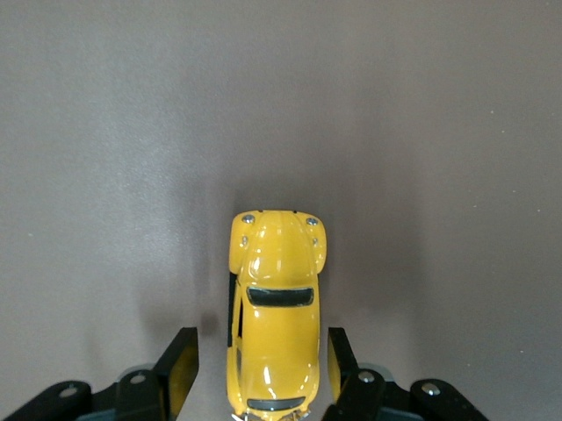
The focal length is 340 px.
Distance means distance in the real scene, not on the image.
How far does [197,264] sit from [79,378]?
3.14 inches

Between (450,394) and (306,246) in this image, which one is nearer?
(450,394)

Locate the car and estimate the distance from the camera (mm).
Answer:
[275,306], 148 mm

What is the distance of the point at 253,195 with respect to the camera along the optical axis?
178mm

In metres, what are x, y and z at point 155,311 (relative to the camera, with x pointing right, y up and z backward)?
(-0.065, -0.050, -0.172)

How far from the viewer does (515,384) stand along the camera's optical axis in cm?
20.6

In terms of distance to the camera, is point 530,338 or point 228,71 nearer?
point 228,71

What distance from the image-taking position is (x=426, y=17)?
0.623 ft

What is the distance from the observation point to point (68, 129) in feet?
0.535

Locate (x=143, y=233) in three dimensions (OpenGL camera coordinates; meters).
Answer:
(-0.070, -0.010, -0.170)

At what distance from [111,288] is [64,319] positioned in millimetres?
26

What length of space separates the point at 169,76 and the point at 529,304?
24.4cm

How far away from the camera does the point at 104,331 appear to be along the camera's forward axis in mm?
168

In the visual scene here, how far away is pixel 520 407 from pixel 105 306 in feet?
0.810

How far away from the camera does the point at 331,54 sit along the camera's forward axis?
0.182 meters

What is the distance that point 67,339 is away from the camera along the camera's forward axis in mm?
166

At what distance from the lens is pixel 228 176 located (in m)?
0.176

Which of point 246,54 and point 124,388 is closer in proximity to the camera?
point 124,388
